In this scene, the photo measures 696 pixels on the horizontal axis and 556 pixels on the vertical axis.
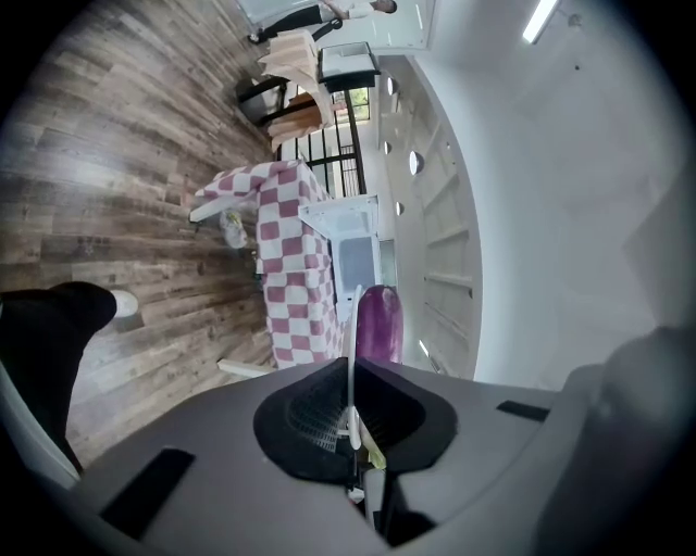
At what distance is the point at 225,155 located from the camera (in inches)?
34.41

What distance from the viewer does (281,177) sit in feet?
1.81

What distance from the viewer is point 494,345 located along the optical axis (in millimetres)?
1514

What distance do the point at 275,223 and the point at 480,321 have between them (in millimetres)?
2159

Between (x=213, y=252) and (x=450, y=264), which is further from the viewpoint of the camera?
(x=450, y=264)

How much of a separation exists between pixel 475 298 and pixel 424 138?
4987 mm

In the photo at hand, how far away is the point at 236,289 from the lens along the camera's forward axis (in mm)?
1049

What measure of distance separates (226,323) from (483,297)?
236.6cm

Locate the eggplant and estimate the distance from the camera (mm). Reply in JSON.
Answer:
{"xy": [381, 321], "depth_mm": 140}

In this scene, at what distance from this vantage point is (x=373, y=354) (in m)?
0.14

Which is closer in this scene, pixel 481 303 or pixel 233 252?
pixel 233 252

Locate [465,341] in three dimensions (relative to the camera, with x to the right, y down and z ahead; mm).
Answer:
(3069, 1707, 3600)

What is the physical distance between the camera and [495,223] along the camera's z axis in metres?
1.41

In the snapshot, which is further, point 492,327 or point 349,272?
point 492,327

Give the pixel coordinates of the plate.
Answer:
(351,321)

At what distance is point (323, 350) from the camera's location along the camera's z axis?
0.61 metres

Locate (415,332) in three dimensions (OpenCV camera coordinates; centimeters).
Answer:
(268.4, 225.5, 609.8)

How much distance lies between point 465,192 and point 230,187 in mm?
2179

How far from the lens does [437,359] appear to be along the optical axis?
4.63m
